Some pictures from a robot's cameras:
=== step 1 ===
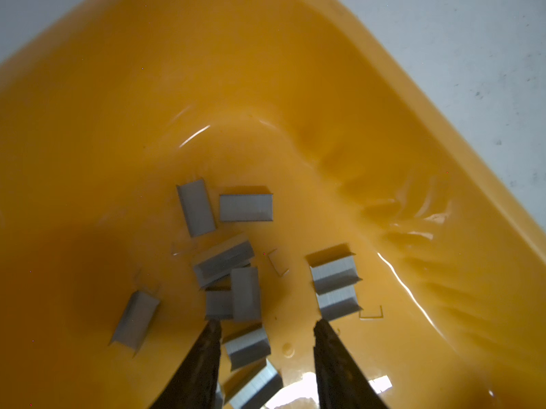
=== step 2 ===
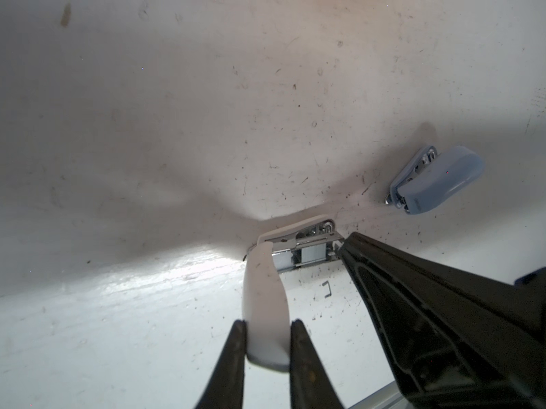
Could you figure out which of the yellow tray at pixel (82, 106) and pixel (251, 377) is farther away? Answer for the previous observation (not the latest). pixel (251, 377)
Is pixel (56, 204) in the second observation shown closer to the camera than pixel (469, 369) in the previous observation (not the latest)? yes
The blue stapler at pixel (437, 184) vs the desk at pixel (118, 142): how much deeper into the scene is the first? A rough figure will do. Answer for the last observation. 6 centimeters
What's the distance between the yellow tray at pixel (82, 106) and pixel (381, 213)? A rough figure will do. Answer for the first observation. 12 centimeters
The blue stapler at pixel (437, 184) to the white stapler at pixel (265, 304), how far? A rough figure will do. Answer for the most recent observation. 15 centimeters
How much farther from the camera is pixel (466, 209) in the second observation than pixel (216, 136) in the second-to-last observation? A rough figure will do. 13 centimeters
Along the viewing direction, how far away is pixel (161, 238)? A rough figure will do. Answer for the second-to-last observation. 11 centimeters
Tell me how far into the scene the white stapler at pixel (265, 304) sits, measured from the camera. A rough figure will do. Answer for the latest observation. 9 centimeters
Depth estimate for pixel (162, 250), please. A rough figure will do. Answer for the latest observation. 12 centimeters
